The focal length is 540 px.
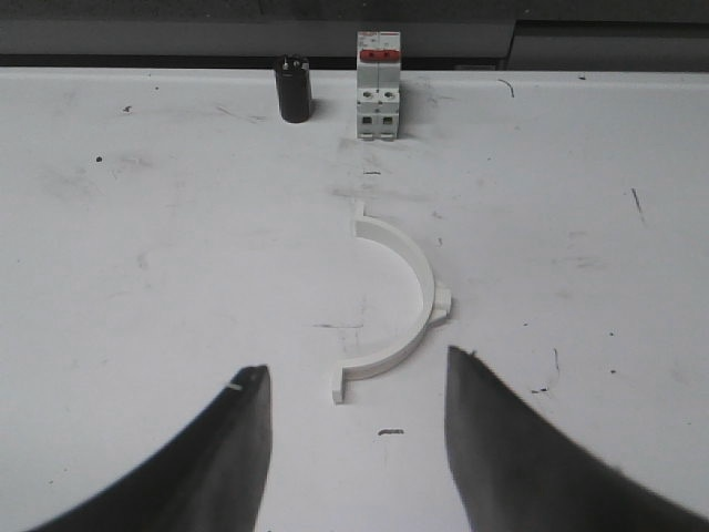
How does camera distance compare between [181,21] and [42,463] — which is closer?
[42,463]

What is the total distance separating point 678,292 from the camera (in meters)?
0.385

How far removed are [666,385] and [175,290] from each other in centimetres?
33.2

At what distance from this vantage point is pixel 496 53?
52.7 cm

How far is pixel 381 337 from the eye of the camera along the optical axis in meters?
0.370

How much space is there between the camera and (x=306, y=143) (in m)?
0.478

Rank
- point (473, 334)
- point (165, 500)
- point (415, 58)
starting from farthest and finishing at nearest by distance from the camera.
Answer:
point (415, 58) > point (473, 334) > point (165, 500)

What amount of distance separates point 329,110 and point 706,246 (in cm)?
32.4

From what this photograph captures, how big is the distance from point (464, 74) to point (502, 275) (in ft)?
0.749

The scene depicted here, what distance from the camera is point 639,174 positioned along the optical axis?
0.449 meters

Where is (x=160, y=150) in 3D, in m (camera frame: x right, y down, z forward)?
(-0.166, -0.089, 0.475)

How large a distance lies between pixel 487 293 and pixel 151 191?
0.279 meters

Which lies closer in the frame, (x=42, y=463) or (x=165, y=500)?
(x=165, y=500)

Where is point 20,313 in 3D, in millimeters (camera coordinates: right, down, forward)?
(-230, 42, 383)

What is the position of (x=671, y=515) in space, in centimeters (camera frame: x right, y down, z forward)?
(3.6, 2.9, 6.1)

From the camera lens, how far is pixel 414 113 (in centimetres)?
49.6

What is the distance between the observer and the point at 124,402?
346mm

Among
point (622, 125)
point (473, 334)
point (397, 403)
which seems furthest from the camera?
point (622, 125)

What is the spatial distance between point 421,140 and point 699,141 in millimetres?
236

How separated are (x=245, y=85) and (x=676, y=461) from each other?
45.3 cm

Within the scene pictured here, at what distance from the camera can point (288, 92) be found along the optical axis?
1.529ft

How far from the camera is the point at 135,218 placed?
431mm

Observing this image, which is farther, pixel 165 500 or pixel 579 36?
pixel 579 36
